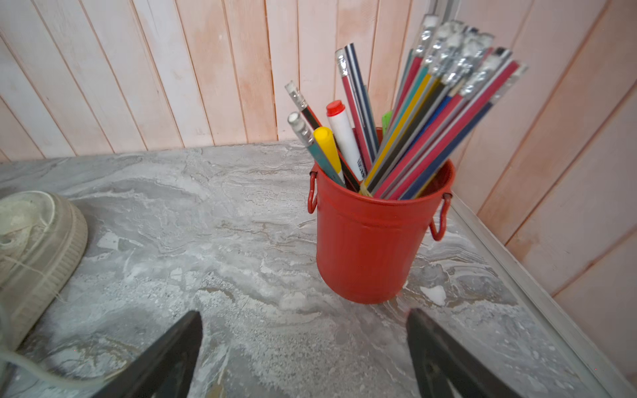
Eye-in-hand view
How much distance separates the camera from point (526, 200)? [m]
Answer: 0.268 m
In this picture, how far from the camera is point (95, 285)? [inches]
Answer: 9.0 in
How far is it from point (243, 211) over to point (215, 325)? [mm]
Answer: 139 mm
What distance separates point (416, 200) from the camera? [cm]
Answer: 13.1 cm
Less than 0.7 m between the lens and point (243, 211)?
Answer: Yes
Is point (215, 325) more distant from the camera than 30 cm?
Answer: No
